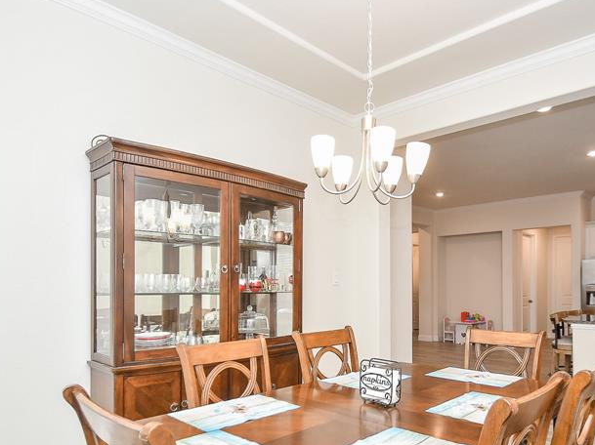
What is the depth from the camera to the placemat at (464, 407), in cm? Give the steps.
Opposite edges: (427, 411), (500, 398)
True size parallel to the image plane: about 27.9 cm
Apparent size = sqrt((500 - 427)^2 + (411 - 398)^2) = 74 px
Focal length: about 460 px
Depth = focal length * true size / apparent size = 460 * 27.9 / 74 = 173.4 cm
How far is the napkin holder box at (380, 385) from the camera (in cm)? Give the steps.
Opposite edges: (380, 359), (380, 405)
True size parallel to the image plane: about 17.6 cm
Apparent size = 405 - 359 = 46 px
Depth = focal length * true size / apparent size = 460 * 17.6 / 46 = 176.0 cm
